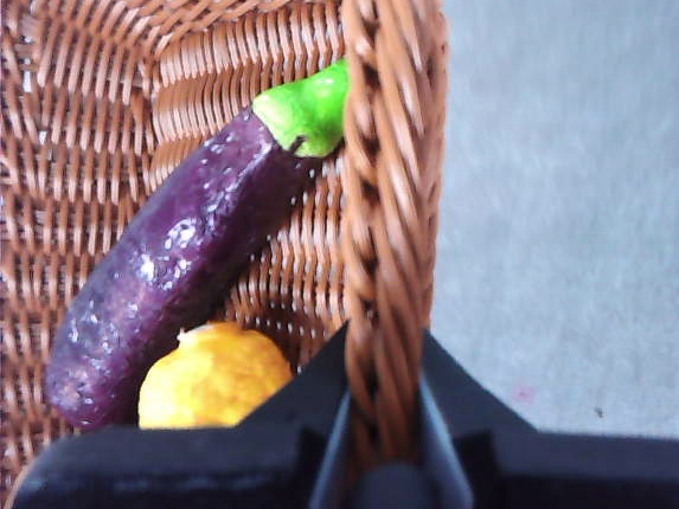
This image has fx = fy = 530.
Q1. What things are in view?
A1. A wicker basket, an eggplant, a round yellow object, a black gripper and a grey surface.

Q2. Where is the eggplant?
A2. The eggplant is in the brown basket, next to a yellow object.

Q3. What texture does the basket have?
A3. The basket has a woven wicker texture.

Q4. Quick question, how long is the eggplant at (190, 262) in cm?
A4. About 15.4cm

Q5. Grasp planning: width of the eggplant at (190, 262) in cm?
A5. About 4.0cm

